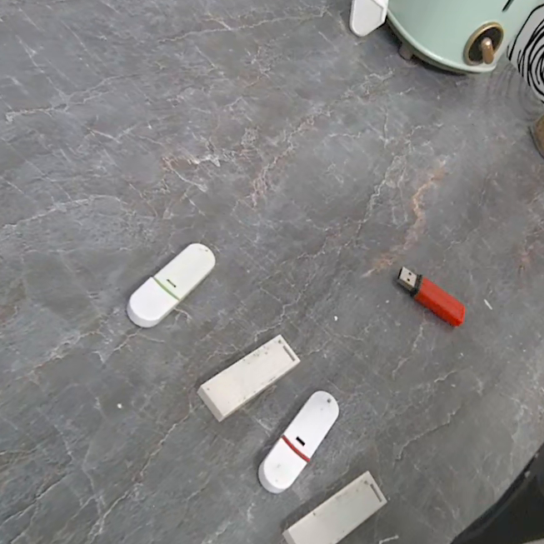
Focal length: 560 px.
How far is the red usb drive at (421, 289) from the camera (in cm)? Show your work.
Physical size ≈ 5.4 cm
Edge pixels: (399, 273), (464, 319)
Size in pixels = sqrt((464 - 399)^2 + (319 - 273)^2) = 80 px
Depth = focal length * physical size / size in pixels = 560 * 5.4 / 80 = 37.8 cm
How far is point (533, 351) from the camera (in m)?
0.424
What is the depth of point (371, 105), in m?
0.470
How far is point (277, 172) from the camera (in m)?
0.371
